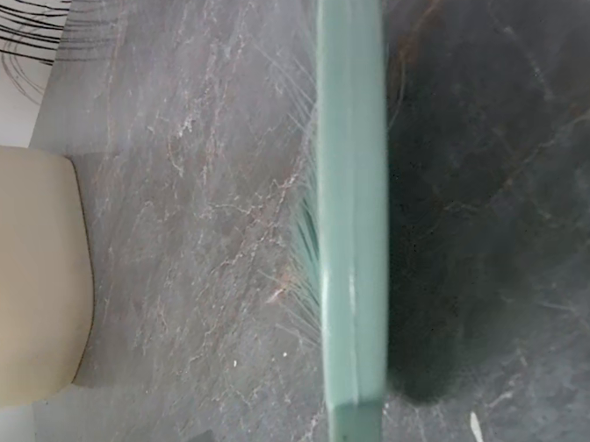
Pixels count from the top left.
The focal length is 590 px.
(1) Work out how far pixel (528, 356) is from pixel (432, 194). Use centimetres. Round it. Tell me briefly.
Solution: It comes to 5 cm.
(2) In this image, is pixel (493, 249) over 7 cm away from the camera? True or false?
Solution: True
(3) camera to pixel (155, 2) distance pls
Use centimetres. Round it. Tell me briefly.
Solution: Pixel (155, 2) sits about 35 cm away.
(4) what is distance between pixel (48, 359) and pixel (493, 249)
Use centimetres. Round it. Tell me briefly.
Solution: That's roughly 45 cm.
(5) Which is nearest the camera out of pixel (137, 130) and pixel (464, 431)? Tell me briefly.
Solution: The closer one is pixel (464, 431).
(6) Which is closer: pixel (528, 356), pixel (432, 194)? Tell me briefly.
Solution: The nearer one is pixel (528, 356).
